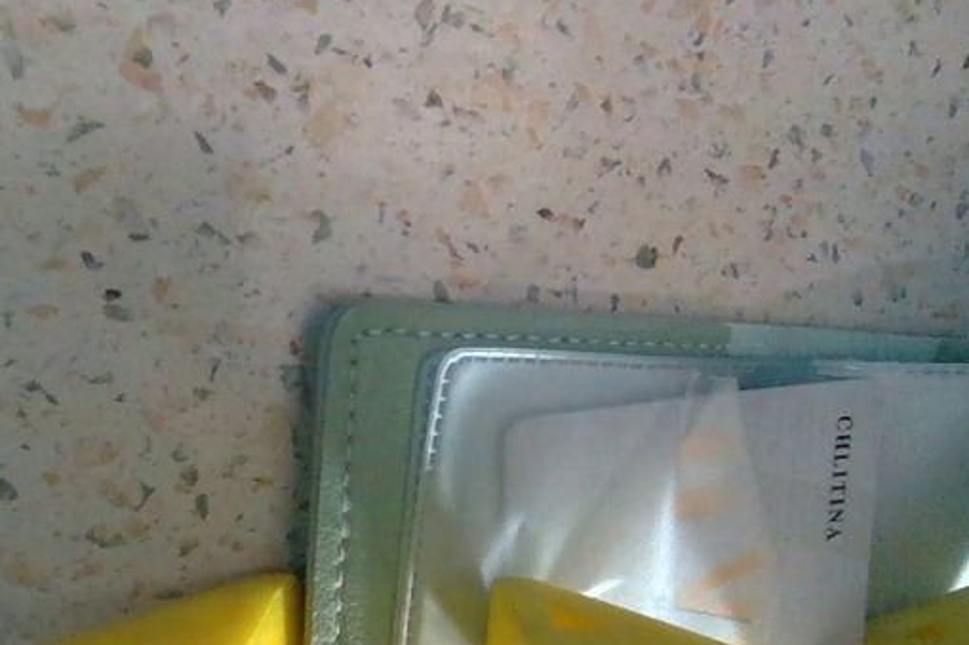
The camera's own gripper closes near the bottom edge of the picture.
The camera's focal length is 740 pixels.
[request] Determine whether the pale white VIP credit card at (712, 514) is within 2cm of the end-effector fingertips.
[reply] no
